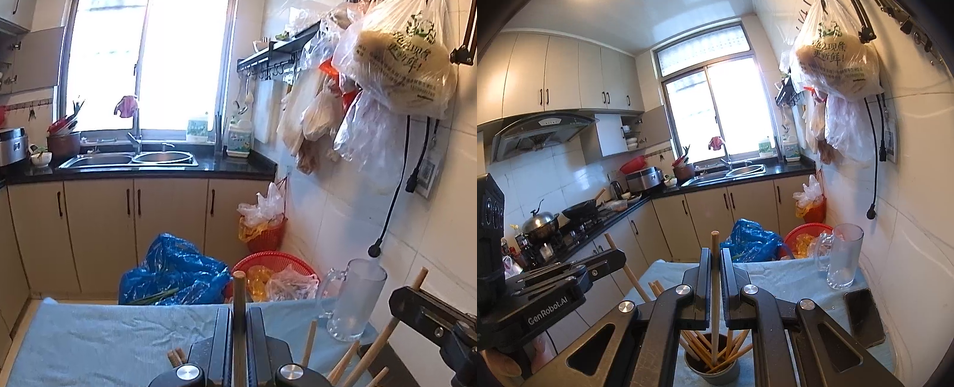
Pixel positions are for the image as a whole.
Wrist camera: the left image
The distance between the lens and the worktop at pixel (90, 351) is 37 cm.
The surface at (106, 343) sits 40 cm from the camera.
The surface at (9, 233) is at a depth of 113 cm.
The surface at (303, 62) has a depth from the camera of 83 cm.
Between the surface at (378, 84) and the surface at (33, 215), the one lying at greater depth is the surface at (33, 215).
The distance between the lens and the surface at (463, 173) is 45 cm.
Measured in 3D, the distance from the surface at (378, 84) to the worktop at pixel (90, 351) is 73 cm.
